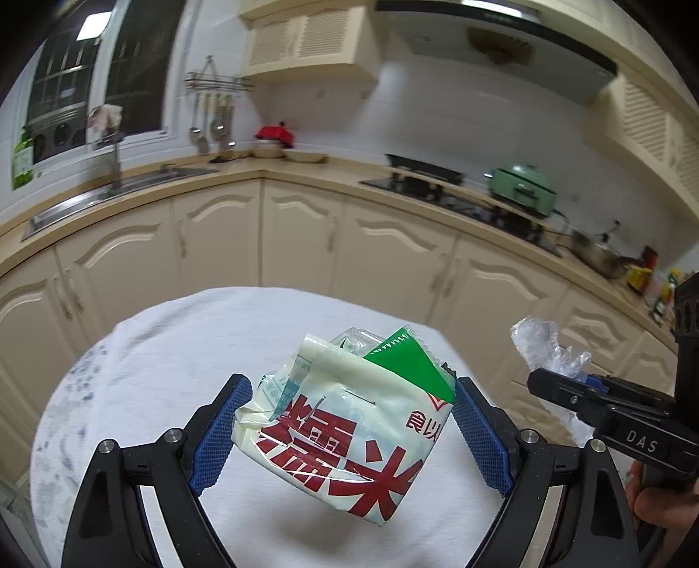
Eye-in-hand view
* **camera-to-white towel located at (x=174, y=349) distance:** 0.241 m
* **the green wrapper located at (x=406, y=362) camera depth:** 0.110 m
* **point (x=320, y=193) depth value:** 0.949 m
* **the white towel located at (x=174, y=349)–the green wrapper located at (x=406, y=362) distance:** 0.244 m
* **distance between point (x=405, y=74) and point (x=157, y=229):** 1.322 m
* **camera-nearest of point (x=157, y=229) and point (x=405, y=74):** point (x=157, y=229)
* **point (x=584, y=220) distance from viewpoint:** 0.977 m
